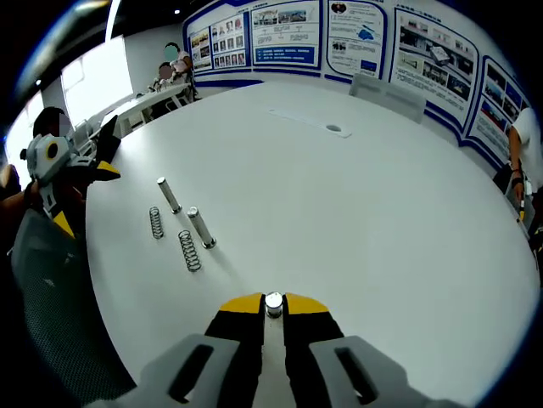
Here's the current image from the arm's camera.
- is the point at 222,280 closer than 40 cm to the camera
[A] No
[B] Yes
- B
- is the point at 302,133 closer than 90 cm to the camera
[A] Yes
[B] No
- A
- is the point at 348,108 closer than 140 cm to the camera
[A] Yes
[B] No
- A
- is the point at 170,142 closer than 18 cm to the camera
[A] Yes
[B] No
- B
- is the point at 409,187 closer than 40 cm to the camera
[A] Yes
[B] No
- A
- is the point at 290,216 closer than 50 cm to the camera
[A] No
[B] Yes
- B
